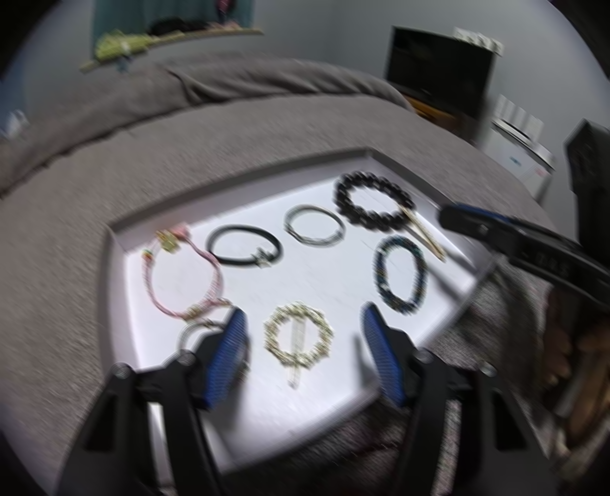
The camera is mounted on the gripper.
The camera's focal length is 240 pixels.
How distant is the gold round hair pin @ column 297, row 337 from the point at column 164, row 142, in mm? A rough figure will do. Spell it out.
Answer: Three hundred ninety-four millimetres
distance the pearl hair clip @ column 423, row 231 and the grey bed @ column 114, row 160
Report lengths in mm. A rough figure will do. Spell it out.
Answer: Four hundred eighty-one millimetres
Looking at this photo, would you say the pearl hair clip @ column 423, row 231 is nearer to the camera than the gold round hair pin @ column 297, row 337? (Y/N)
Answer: N
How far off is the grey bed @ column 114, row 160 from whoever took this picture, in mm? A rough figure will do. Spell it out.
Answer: Two hundred ninety-two millimetres
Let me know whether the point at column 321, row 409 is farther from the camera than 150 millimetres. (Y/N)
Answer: N
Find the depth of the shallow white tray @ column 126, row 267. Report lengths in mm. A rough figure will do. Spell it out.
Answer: One hundred fifty-six millimetres
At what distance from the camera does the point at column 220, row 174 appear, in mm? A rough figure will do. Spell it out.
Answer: Two hundred fifty-eight millimetres
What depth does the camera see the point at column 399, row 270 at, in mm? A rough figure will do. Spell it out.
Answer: One hundred seventy-eight millimetres
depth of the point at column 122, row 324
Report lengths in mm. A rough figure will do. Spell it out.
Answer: One hundred sixteen millimetres
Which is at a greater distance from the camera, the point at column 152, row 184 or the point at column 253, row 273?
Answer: The point at column 152, row 184
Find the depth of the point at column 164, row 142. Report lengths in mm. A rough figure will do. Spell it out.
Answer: Three hundred twenty-seven millimetres
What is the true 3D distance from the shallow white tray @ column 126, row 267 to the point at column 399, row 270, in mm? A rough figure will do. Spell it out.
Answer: Two hundred twenty-eight millimetres
